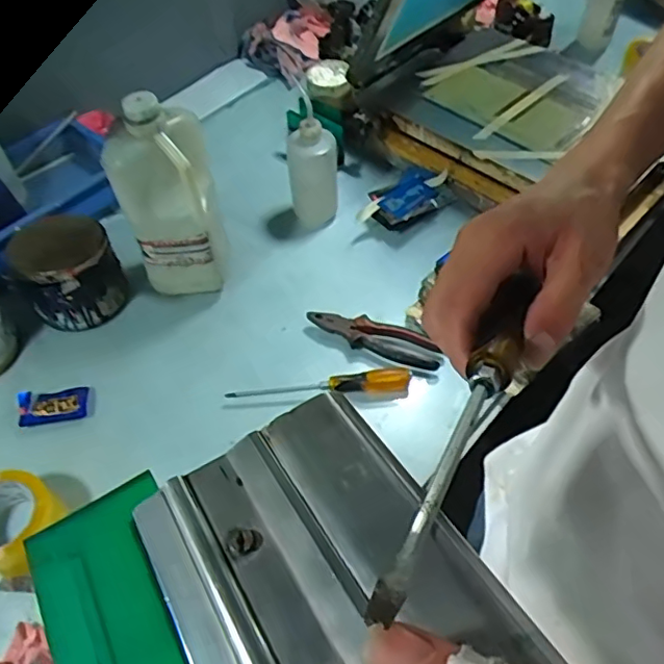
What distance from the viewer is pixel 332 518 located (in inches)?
7.90

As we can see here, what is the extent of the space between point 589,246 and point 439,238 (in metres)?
0.680

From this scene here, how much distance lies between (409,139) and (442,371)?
17.43 inches

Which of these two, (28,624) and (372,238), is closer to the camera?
(28,624)

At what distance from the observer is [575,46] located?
1.259 meters

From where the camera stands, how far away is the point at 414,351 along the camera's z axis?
0.820 m

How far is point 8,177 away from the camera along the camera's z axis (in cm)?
99.8

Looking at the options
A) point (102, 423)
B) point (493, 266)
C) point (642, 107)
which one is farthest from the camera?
point (102, 423)

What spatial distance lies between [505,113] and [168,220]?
58.0 cm

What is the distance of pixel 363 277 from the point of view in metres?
0.957

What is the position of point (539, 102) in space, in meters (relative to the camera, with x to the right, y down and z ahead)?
(0.353, -0.390, 1.021)

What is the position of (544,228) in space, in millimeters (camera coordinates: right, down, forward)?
(108, -53, 305)

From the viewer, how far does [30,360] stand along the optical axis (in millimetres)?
849

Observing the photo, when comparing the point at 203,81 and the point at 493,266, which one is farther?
the point at 203,81

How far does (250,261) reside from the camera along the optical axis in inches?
36.08

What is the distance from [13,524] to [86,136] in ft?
2.314

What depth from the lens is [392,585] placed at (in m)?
0.165

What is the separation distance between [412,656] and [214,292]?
79.6 centimetres

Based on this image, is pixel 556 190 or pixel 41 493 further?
pixel 41 493

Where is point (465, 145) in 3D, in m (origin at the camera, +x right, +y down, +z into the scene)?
(0.212, -0.297, 0.954)

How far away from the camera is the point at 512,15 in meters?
1.199

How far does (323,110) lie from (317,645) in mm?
964

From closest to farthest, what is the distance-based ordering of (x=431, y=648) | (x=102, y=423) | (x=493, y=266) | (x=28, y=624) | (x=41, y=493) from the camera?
(x=431, y=648) → (x=493, y=266) → (x=28, y=624) → (x=41, y=493) → (x=102, y=423)
